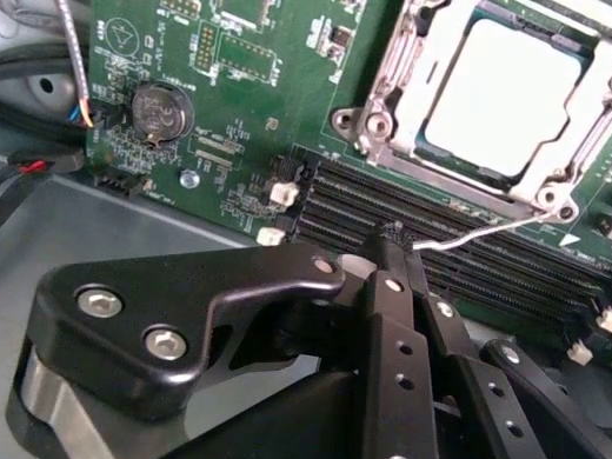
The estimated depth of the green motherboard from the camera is 168 millimetres.
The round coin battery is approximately 23 millimetres in width.
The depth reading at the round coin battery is 174 millimetres.
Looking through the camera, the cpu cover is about 161 millimetres away.
